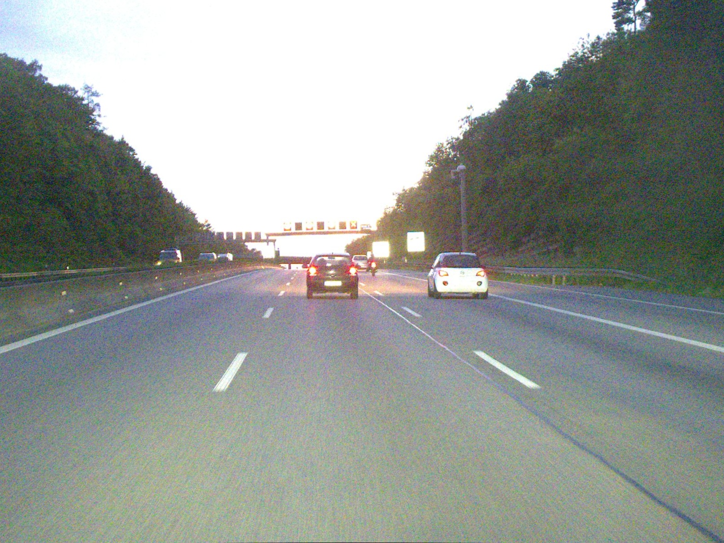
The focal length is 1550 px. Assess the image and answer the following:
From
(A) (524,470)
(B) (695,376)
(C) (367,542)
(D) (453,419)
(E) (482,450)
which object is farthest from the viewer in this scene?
(B) (695,376)

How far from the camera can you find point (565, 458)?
11343mm

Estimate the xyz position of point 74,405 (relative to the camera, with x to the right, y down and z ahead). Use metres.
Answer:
(-2.79, 1.29, 15.00)

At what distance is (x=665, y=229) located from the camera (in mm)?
72273

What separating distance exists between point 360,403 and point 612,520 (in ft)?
21.5

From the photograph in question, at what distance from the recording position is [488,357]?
21.9 m

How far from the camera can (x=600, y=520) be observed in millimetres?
8780

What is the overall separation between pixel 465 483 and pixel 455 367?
9.95m

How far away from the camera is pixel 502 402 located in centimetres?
1555

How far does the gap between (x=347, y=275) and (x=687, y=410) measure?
31777mm

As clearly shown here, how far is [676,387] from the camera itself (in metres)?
17.3

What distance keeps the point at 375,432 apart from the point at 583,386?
5127 mm

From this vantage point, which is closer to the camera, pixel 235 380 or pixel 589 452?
pixel 589 452

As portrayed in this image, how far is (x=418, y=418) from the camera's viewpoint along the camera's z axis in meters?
13.9

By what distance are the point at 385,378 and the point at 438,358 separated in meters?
3.20

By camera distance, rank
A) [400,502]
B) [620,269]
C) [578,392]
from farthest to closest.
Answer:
[620,269] → [578,392] → [400,502]

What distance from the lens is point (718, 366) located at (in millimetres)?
20526

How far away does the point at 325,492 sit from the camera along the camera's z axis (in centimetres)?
963

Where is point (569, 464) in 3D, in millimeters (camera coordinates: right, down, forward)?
(1471, 1362, 11003)

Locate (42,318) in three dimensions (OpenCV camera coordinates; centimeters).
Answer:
(-602, 88, 2919)

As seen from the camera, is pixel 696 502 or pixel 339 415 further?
pixel 339 415

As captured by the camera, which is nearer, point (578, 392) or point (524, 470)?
point (524, 470)

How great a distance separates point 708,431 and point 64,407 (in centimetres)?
600
